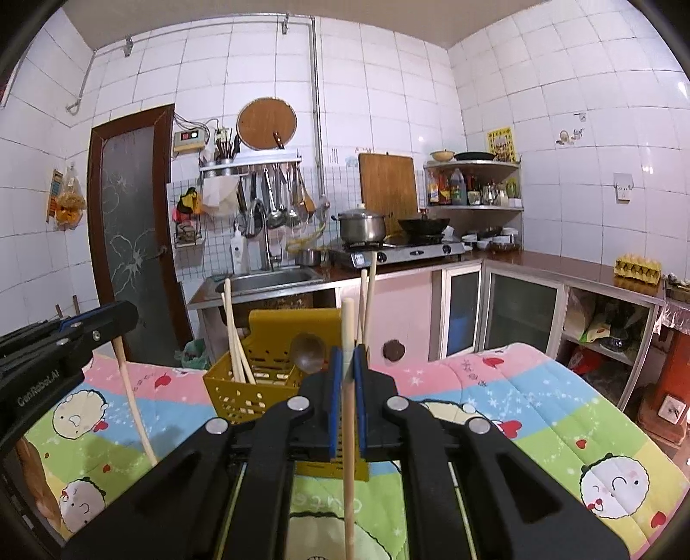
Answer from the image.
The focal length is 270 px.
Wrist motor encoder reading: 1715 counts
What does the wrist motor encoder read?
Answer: 1715 counts
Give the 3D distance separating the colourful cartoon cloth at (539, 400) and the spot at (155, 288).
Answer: Approx. 1.79m.
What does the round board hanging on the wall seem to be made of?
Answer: Wood
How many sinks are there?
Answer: There is one sink.
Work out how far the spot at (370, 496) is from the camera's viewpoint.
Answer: Approx. 0.20m.
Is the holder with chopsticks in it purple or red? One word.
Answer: Yellow
